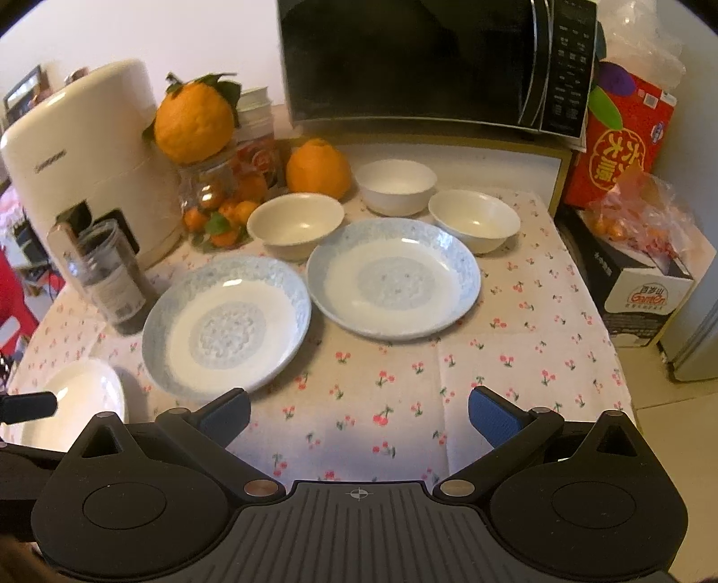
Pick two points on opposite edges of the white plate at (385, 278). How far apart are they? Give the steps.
True size ~ 17.6 cm
Edges: (307, 279), (480, 279)
Apparent size = 480 - 307 = 173 px
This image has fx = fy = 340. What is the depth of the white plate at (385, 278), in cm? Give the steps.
Depth = focal length * true size / apparent size = 340 * 17.6 / 173 = 34.6 cm
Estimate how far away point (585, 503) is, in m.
0.04
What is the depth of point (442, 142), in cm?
48.0
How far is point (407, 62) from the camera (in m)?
0.35
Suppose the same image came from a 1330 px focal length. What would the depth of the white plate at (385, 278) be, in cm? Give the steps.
Depth = focal length * true size / apparent size = 1330 * 17.6 / 173 = 135.3 cm
